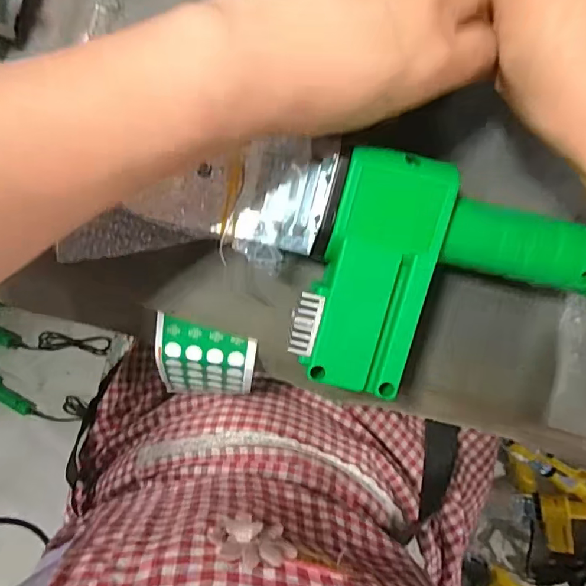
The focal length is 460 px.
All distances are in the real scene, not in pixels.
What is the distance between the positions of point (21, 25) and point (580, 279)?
316 millimetres

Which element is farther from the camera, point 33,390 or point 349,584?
point 33,390

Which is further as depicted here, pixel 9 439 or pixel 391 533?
pixel 9 439

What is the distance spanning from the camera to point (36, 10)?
0.246 meters

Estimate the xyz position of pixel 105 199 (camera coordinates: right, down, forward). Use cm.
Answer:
(-7.5, -3.6, 17.7)

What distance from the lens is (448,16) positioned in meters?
0.192

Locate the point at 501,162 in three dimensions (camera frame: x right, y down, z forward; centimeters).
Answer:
(11.0, -6.9, 26.8)

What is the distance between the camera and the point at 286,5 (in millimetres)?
173

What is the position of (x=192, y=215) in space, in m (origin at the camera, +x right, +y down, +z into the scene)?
(-0.054, -0.039, 0.237)

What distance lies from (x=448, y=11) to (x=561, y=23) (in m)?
0.043

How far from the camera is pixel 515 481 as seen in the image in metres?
1.115

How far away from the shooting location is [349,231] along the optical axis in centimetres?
22.1

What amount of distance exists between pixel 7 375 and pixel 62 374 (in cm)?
14.4

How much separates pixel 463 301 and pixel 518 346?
4.2cm

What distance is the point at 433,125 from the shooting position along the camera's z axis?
0.269m

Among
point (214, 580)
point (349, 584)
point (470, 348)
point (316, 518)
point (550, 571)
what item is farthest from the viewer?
point (550, 571)

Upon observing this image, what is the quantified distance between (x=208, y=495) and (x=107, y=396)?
8.94 inches

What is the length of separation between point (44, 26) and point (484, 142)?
24.9 cm

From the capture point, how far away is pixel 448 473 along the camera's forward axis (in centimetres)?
39.7

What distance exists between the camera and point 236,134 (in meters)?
0.179

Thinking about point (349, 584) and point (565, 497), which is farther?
point (565, 497)

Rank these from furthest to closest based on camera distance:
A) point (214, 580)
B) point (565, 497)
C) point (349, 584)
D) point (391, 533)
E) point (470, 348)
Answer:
point (565, 497) > point (391, 533) > point (470, 348) > point (349, 584) > point (214, 580)

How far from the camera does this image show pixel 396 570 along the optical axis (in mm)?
239
